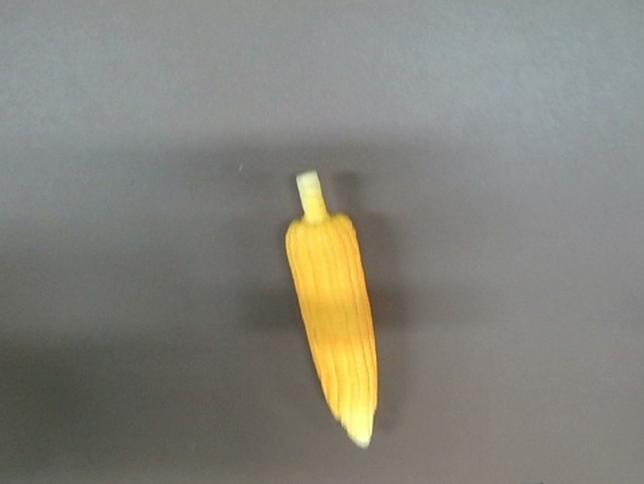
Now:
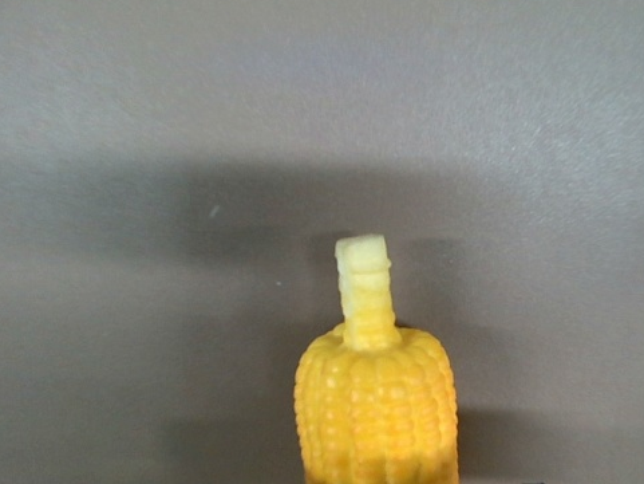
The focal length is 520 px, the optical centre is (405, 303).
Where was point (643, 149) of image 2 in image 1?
[440, 118]
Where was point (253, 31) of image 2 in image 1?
[255, 80]
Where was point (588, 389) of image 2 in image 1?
[433, 237]
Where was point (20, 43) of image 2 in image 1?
[151, 96]
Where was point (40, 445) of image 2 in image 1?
[174, 291]
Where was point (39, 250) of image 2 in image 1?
[166, 192]
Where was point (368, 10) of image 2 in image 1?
[306, 66]
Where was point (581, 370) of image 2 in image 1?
[428, 227]
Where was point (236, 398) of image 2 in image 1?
[266, 257]
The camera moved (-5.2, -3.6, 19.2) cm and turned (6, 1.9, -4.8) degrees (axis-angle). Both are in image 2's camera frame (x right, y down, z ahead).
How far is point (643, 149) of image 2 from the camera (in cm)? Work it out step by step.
Same point in image 1: (440, 118)
Lens distortion: small
Without the rotation = (440, 118) rotated by (-6, -1.9, 4.8) degrees = (435, 180)
Disparity in x = 435 - 643 = -208 px
Pixels from centre = 435 - 405 = 30 px
Depth = (focal length × move right - pixels from centre × move ahead) / disparity = (520 × (-5.2) - 30 × 19.2) / (-208) = (-2704 - 576) / (-208) = -3280 / (-208) = 15.8 cm
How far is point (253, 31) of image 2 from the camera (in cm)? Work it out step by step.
Same point in image 1: (255, 80)
Lens distortion: small
Without the rotation = (255, 80) rotated by (-6, -1.9, 4.8) degrees = (259, 128)
Disparity in y = 128 - 31 = 97 px
Pixels from centre = 128 - 303 = -175 px
Depth = (focal length × move down - pixels from centre × move ahead) / disparity = (520 × (-3.6) - (-175) × 19.2) / 97 = (-1872 - (-3360)) / 97 = 1488 / 97 = 15.3 cm
